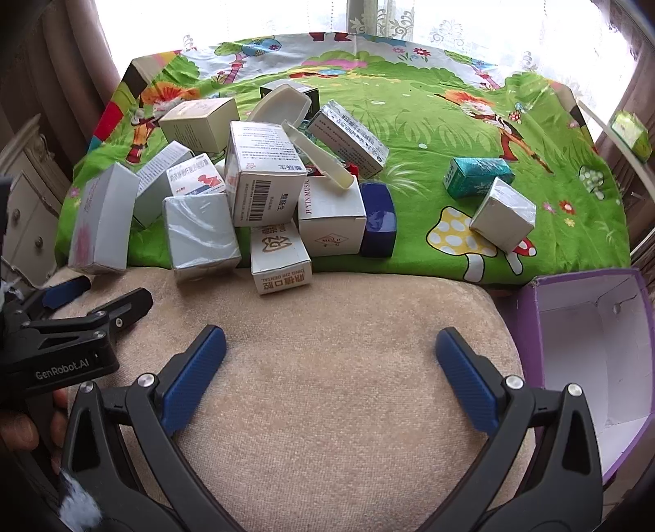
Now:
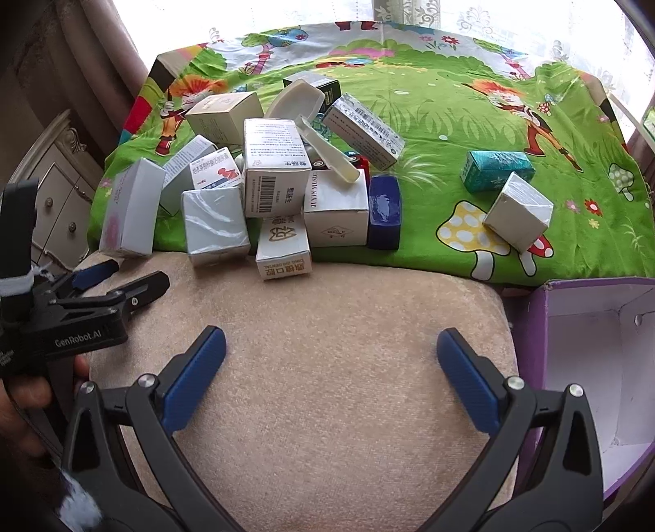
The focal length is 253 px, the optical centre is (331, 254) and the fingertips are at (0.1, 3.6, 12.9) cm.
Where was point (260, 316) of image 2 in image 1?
[264, 334]
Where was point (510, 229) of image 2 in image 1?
[497, 231]
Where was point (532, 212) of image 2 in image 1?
[519, 214]
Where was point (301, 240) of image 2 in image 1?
[299, 249]
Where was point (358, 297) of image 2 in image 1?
[366, 303]
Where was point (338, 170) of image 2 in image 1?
[332, 175]
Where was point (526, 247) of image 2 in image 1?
[512, 248]
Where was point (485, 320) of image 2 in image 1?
[487, 318]
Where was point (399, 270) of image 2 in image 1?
[396, 276]
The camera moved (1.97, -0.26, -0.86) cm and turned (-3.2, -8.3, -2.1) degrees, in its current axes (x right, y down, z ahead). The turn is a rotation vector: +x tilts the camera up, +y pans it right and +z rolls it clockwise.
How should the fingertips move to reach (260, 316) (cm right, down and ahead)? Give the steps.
Same point in image 1: (264, 334)
Lens distortion: small
Corrected for the turn = (264, 334) rotated by (3.2, 8.3, 2.1) degrees = (300, 315)
Shift in x = 300 - 260 = 40 px
Pixels from centre = 300 - 331 = -31 px
Depth = (focal length * move right - pixels from centre * move ahead) / shift = (253 * 1.97 - (-31) * (-0.86)) / 40 = (498.41 - 26.66) / 40 = 471.75 / 40 = 11.8 cm
Right of the camera: about -3.5 cm
Down from the camera: about 3.0 cm
Offset = (right, down, depth) - fingertips = (-3.5, 3.0, 11.8) - (0.1, 3.6, 12.9) = (-3.6, -0.6, -1.1) cm
Between the fingers? maybe
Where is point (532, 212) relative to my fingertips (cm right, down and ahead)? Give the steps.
Same point in image 1: (519, 214)
Lens distortion: large, but it has little effect on this depth
Corrected for the turn = (519, 214) rotated by (3.2, 8.3, 2.1) degrees = (588, 202)
Shift in x = 588 - 532 = 56 px
Pixels from centre = 588 - 331 = 257 px
Depth = (focal length * move right - pixels from centre * move ahead) / shift = (253 * 1.97 - 257 * (-0.86)) / 56 = (498.41 - (-221.02)) / 56 = 719.43 / 56 = 12.8 cm
Right of the camera: about 13.5 cm
Down from the camera: about -2.8 cm
Offset = (right, down, depth) - fingertips = (13.5, -2.8, 12.8) - (0.1, 3.6, 12.9) = (13.4, -6.4, -0.1) cm
Between the fingers? no
